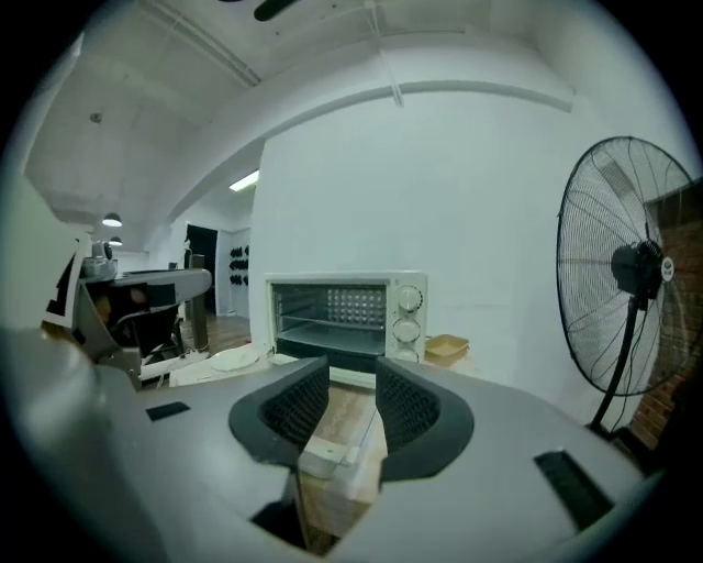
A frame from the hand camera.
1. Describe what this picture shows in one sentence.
A fisheye view from a gripper with two dark textured fingers shows a white toaster oven against a white wall, with a large black fan on the right and a cluttered room on the left.
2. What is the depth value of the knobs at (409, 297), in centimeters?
29.9
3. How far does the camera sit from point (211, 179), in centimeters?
141.0
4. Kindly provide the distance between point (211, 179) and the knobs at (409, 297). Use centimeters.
236.6
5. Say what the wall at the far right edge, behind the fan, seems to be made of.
It seems to be made of reddish-brown brick.
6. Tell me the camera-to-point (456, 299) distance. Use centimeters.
61.3
